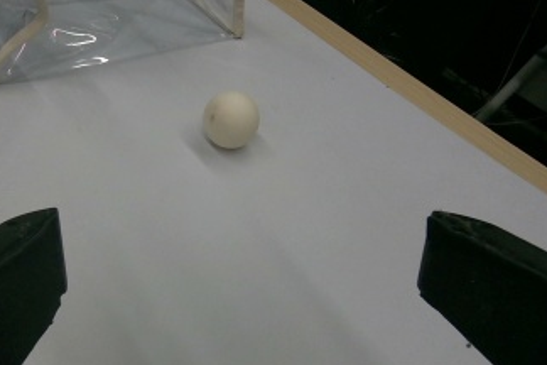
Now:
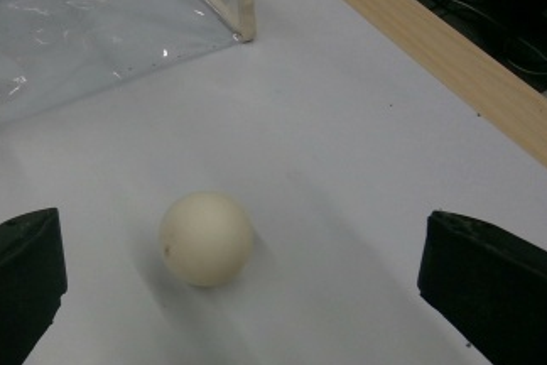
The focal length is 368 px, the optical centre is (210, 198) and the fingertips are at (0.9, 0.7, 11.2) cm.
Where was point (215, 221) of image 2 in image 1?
[240, 102]
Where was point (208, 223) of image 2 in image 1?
[236, 103]
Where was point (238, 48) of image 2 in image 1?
[232, 41]
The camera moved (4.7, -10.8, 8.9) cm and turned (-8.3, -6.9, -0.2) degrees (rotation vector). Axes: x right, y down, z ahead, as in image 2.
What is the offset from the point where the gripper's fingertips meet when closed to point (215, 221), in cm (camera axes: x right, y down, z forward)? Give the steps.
Match in image 1: (240, 102)
Lens distortion: small
With the camera's turn undone = (240, 102) rotated by (8.3, 6.9, 0.2) degrees = (289, 40)
Parallax in y = 40 - 221 = -181 px
Pixels from centre = 40 - 198 = -158 px
Depth = (focal length * move down - pixels from centre * move ahead) / parallax = (368 * (-10.8) - (-158) * 8.9) / (-181) = (-3974.4 - (-1406.2)) / (-181) = -2568.2 / (-181) = 14.2 cm
Right of the camera = (x - centre x) * depth / focal length = (215 - 210) * 14.2 / 368 = 0.2 cm
Down from the camera = (y - centre y) * depth / focal length = (221 - 198) * 14.2 / 368 = 0.9 cm
Offset = (right, down, depth) - fingertips = (0.2, 0.9, 14.2) - (0.9, 0.7, 11.2) = (-0.7, 0.2, 3.0) cm
Between the fingers? no
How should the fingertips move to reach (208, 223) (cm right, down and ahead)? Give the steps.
Match in image 1: (236, 103)
Lens distortion: small
With the camera's turn undone = (236, 103) rotated by (8.3, 6.9, 0.2) degrees = (284, 41)
Parallax in y = 41 - 223 = -182 px
Pixels from centre = 41 - 198 = -157 px
Depth = (focal length * move down - pixels from centre * move ahead) / parallax = (368 * (-10.8) - (-157) * 8.9) / (-182) = (-3974.4 - (-1397.3)) / (-182) = -2577.1 / (-182) = 14.2 cm
Right of the camera = (x - centre x) * depth / focal length = (208 - 210) * 14.2 / 368 = -0.1 cm
Down from the camera = (y - centre y) * depth / focal length = (223 - 198) * 14.2 / 368 = 1.0 cm
Offset = (right, down, depth) - fingertips = (-0.1, 1.0, 14.2) - (0.9, 0.7, 11.2) = (-1.0, 0.3, 3.0) cm
Between the fingers? no
